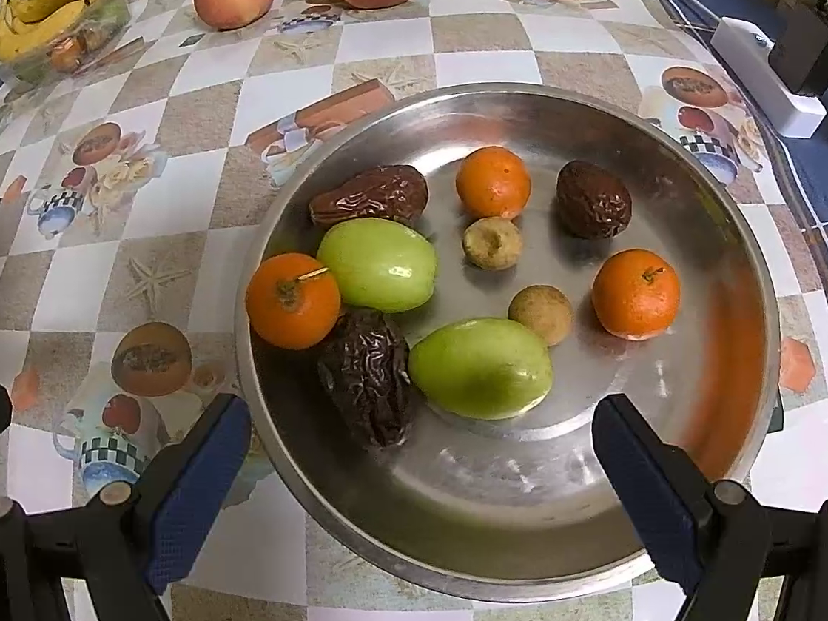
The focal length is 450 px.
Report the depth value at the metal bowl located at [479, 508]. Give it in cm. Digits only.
16.0
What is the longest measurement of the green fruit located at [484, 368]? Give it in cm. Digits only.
5.3
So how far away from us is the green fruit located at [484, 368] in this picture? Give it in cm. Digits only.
15.4
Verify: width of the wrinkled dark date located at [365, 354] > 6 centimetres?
No
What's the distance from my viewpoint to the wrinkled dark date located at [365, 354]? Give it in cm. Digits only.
16.5
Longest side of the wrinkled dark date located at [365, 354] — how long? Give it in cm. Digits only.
5.2
